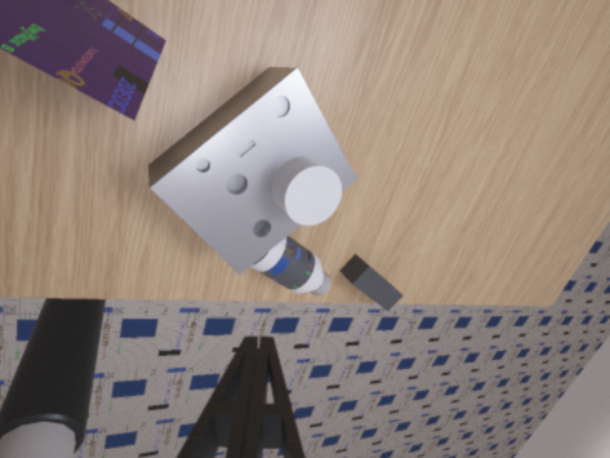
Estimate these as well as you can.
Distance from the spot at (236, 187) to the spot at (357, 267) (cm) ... 21.0
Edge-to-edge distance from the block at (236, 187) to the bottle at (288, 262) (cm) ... 0.6
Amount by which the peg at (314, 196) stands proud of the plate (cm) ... 3.0
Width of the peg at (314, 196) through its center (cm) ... 4.9
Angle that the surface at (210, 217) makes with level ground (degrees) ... 0
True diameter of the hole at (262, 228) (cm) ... 1.7
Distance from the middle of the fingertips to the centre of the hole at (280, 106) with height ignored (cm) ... 8.9
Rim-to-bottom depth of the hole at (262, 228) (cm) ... 1.5
